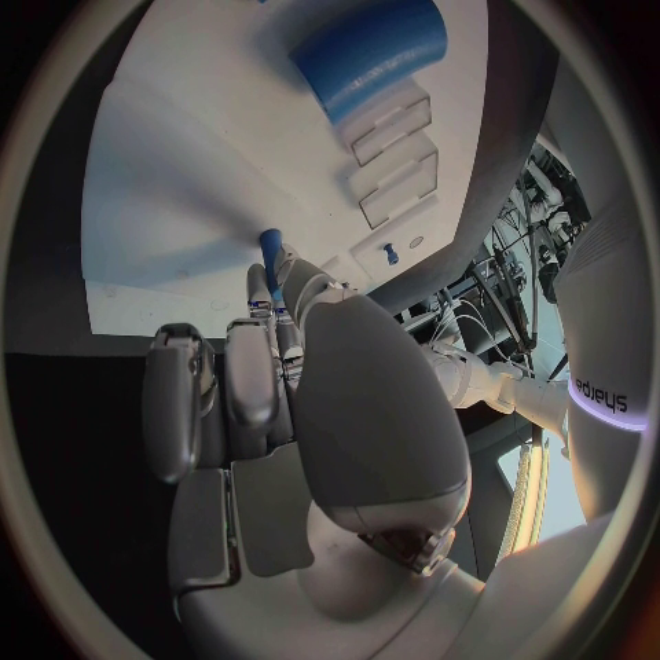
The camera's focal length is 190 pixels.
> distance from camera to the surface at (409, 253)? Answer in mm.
Approx. 255mm.
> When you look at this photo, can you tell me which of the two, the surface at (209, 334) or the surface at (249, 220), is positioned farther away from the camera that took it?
The surface at (209, 334).
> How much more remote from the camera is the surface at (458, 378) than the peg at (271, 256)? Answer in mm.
Approx. 184mm.
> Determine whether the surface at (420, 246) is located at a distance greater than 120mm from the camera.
Yes.
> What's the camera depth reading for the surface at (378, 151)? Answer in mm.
Approx. 93mm.
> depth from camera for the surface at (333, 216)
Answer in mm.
Approx. 150mm.
